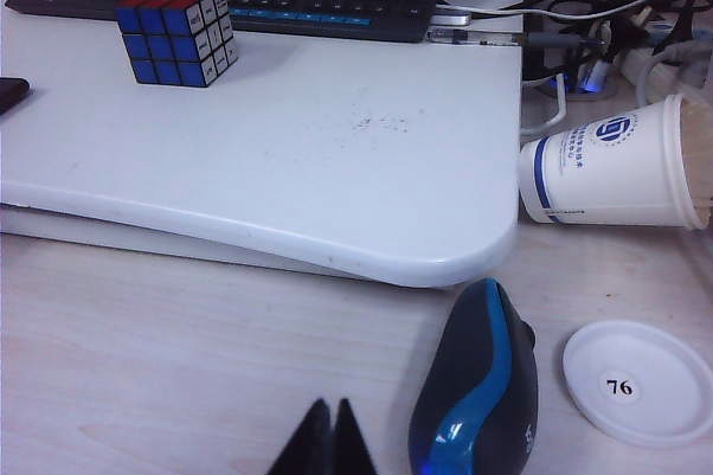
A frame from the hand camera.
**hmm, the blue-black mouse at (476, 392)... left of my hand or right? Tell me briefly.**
Pretty sure it's right.

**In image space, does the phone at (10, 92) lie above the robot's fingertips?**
Yes.

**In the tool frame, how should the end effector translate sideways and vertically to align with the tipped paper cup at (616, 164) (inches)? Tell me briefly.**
Shift 5.1 inches to the right and 2.2 inches down.

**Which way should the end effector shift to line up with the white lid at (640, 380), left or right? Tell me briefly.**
Going by the photo, right.

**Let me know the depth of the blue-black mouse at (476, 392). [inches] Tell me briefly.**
Approximately 7.6 inches.

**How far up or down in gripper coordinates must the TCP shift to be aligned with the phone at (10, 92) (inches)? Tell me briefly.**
Move the gripper 2.2 inches down.

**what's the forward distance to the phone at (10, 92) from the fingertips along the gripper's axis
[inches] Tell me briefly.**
Close to 11.7 inches.

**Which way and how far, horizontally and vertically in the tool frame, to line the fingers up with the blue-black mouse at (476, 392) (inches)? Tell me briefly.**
Go 1.6 inches to the right and 3.1 inches down.

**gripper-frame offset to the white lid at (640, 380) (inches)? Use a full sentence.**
Shift 5.1 inches to the right, 5.1 inches down and 4.6 inches forward.

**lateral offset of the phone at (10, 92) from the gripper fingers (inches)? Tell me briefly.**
10.4 inches to the left.

